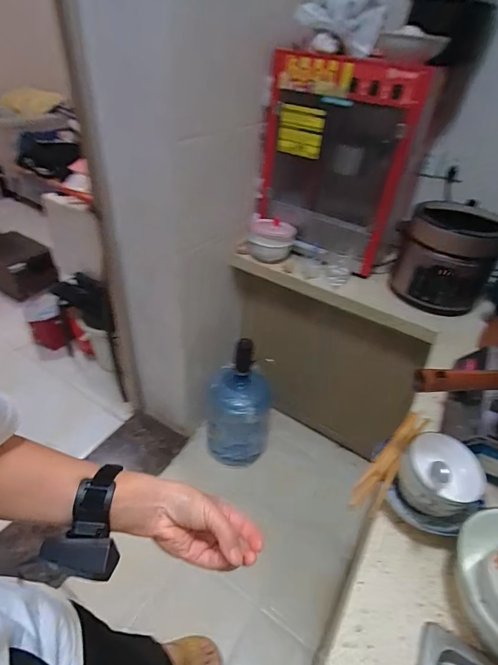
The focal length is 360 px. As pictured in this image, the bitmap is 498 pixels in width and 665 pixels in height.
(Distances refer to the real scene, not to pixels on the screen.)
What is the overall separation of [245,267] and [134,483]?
100.3 centimetres

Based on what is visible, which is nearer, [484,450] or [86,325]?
[484,450]

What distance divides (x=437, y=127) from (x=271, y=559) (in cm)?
156.3

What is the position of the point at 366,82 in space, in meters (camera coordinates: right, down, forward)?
(0.284, -0.605, 0.881)

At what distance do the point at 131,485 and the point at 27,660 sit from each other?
0.16 m

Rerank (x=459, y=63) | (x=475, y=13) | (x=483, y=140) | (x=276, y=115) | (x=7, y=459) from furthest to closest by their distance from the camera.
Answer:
(x=483, y=140) > (x=276, y=115) > (x=459, y=63) > (x=475, y=13) > (x=7, y=459)

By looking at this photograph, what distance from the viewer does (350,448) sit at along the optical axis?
64.59 inches

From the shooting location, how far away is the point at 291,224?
1.28 m

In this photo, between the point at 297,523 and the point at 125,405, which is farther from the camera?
the point at 125,405

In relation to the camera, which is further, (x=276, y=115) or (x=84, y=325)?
(x=84, y=325)

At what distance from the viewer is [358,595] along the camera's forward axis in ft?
1.73

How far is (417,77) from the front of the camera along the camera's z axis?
0.86 meters

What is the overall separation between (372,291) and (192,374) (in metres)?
0.89

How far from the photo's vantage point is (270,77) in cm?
103.8

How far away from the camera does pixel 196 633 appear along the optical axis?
3.755 ft

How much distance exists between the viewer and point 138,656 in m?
0.71

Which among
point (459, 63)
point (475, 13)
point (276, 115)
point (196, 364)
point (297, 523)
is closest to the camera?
point (475, 13)

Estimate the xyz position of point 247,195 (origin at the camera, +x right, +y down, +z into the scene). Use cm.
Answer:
(-0.5, -49.2, 130.9)

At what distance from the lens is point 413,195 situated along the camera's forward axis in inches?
50.87

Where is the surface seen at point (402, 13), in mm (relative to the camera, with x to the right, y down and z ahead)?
(473, -981, 1120)

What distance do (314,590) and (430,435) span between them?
2.962 feet

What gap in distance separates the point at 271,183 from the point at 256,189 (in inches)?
3.03

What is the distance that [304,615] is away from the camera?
1.17 metres
